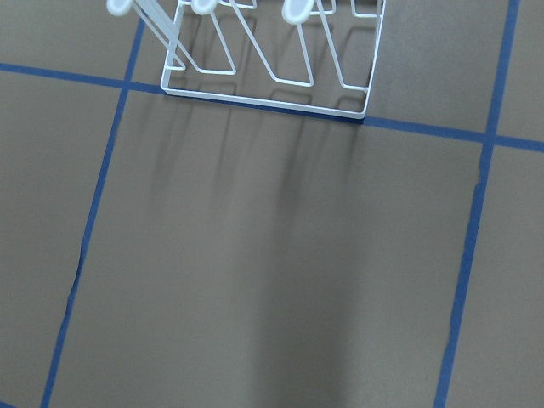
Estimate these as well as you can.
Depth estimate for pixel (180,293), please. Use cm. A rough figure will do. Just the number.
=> 42
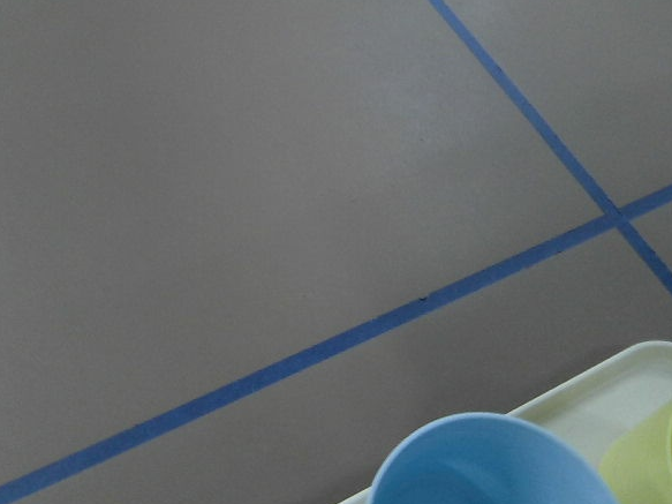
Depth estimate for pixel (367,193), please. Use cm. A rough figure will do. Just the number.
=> 34
